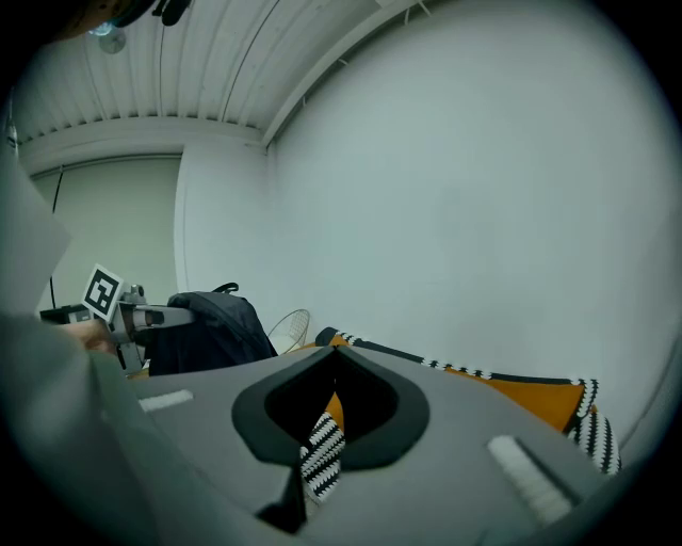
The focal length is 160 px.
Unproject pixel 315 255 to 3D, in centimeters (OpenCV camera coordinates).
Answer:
(-20.2, -11.9, 135.6)

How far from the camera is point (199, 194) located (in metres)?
1.41

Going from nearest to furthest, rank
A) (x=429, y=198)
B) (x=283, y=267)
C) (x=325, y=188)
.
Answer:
(x=429, y=198) → (x=325, y=188) → (x=283, y=267)

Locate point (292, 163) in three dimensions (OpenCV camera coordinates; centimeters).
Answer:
(-50.7, -113.6, 151.7)

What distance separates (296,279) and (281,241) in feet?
1.63

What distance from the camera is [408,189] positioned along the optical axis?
75.2 cm

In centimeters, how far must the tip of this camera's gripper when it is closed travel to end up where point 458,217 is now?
78.2

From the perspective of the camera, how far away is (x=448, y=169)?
591mm

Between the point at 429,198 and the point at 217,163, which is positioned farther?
the point at 217,163

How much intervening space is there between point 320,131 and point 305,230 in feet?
3.06

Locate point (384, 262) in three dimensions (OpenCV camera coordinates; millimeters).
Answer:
(258, -37, 913)

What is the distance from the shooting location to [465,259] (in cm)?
60.6

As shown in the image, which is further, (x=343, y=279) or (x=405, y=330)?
(x=343, y=279)

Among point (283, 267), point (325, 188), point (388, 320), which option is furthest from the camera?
point (283, 267)

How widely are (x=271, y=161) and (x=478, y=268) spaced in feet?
8.05

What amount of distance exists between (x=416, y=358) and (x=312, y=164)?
167.5 centimetres

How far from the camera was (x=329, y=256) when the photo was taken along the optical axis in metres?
1.24

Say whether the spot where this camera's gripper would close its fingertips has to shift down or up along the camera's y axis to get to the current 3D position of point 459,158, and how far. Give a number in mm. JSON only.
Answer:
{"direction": "up", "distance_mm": 554}

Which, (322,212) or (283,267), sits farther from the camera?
(283,267)

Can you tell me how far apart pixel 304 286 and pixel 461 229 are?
1.33 meters

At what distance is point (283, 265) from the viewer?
1763mm

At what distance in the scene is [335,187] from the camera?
1.13m

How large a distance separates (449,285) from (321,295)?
0.98m

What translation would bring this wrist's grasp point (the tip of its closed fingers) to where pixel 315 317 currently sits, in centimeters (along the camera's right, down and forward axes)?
(-21.5, 39.7, 136.0)

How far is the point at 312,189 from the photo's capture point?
131.8 cm

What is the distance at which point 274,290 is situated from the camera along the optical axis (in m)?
1.98

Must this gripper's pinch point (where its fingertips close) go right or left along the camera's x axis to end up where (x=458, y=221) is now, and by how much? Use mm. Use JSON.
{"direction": "right", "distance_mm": 535}
